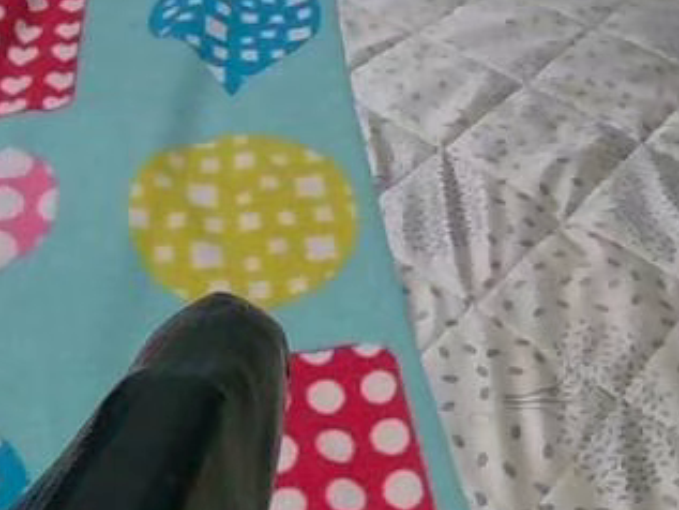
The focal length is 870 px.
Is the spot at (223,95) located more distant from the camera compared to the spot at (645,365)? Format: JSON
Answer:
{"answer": true}
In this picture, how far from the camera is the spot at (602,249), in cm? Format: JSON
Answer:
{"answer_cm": 52.0}
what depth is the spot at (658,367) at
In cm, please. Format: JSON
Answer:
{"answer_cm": 46.1}
